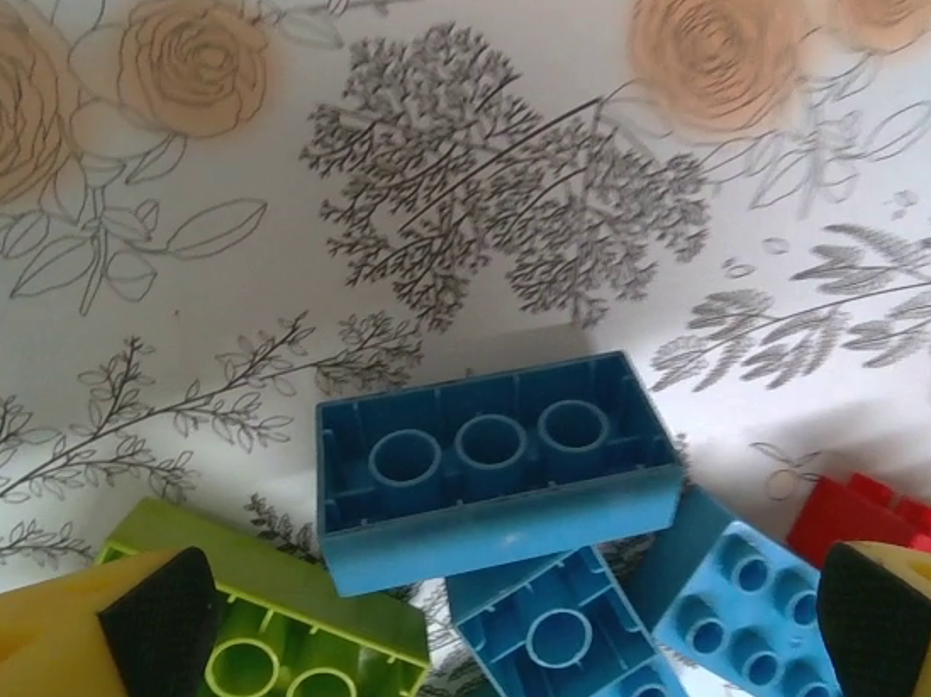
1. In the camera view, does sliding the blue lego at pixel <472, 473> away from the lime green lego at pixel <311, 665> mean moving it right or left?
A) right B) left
A
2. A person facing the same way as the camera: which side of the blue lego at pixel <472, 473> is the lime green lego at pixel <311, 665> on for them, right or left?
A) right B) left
B
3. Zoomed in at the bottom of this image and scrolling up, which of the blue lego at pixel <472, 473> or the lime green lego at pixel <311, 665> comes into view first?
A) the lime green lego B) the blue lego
A
